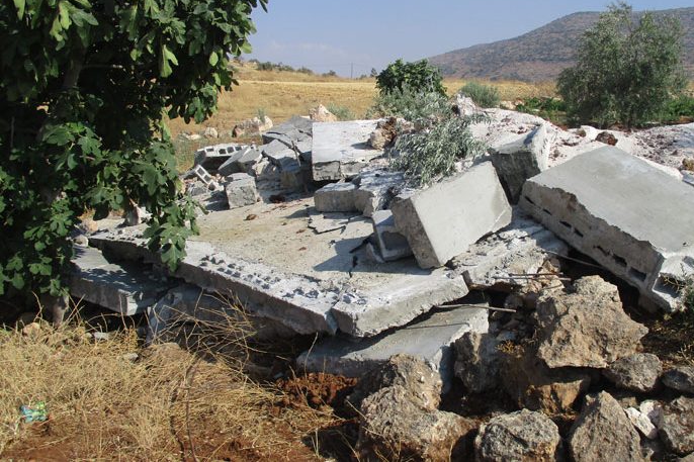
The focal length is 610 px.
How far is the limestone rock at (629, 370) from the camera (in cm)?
338.7
